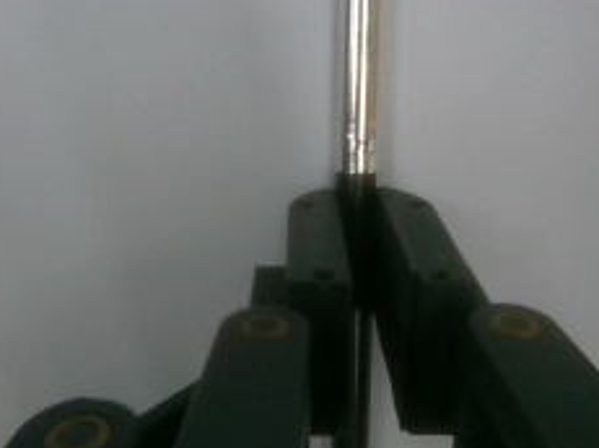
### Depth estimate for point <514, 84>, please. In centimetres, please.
Approximately 10.6 cm.

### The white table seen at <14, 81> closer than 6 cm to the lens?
No.

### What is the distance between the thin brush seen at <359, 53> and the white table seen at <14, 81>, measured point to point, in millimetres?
Approximately 66 mm.

